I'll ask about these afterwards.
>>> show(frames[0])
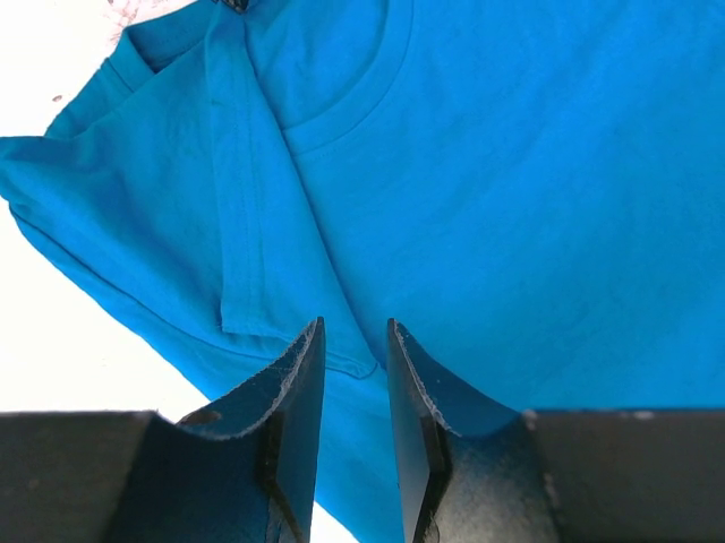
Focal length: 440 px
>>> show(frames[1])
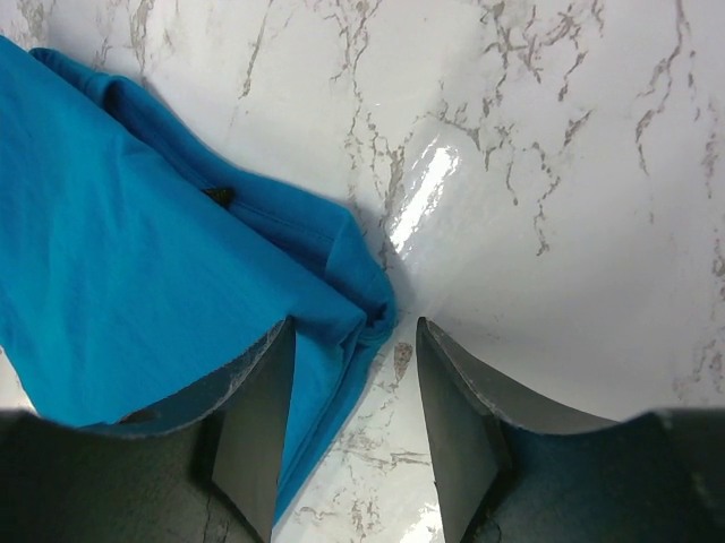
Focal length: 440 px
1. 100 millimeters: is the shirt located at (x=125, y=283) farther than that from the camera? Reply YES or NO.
YES
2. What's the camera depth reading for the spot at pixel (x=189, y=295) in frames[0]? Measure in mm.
It's about 219 millimeters away.
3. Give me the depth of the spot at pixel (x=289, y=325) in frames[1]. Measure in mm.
145 millimeters.
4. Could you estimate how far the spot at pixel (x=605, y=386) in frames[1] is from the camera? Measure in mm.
The depth is 127 millimeters.
